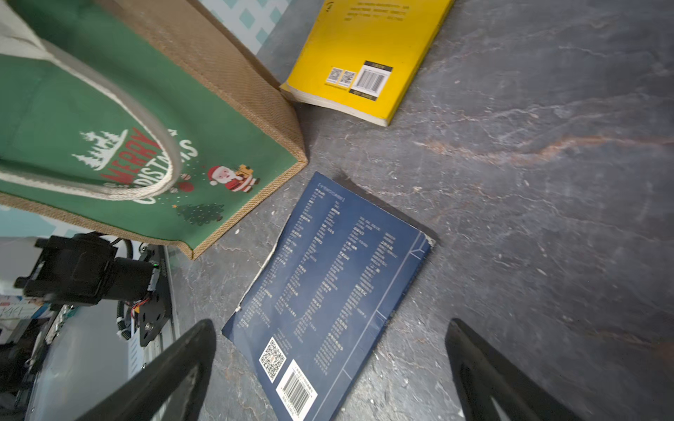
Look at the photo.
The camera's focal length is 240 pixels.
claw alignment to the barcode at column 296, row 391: left by 30 millimetres; down by 127 millimetres
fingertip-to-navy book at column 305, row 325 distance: 124 millimetres
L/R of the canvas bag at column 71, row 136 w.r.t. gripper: left
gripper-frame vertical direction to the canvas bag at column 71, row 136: up
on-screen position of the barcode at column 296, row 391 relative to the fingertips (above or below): below
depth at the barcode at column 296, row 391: 193 millimetres
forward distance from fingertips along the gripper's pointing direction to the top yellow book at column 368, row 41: 250 millimetres
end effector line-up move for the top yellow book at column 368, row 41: right by 40 millimetres; up by 121 millimetres
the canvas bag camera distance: 210 millimetres
